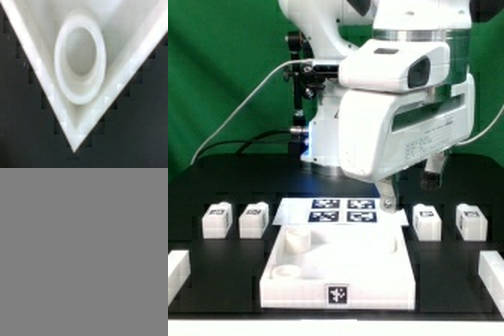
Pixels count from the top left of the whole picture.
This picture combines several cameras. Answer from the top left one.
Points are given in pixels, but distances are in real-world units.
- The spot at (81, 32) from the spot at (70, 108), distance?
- 1.2 inches or so.
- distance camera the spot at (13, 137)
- Around 7.6 inches.
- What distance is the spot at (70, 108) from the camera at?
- About 6.9 inches from the camera.
